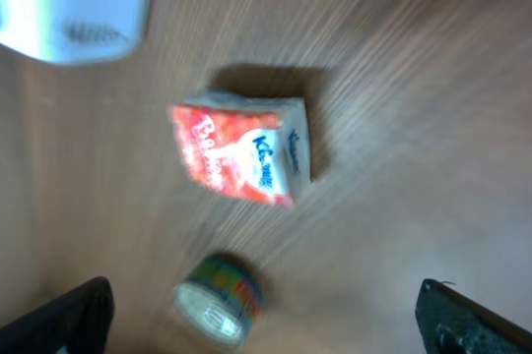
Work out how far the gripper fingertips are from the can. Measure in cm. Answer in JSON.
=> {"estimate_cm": 16.3}
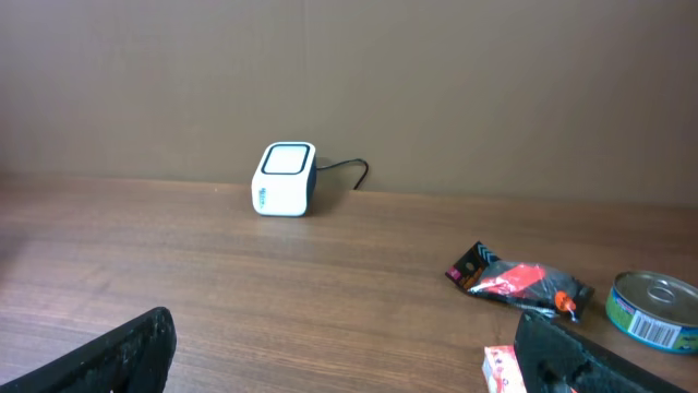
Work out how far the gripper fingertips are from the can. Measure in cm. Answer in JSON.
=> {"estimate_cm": 37.1}
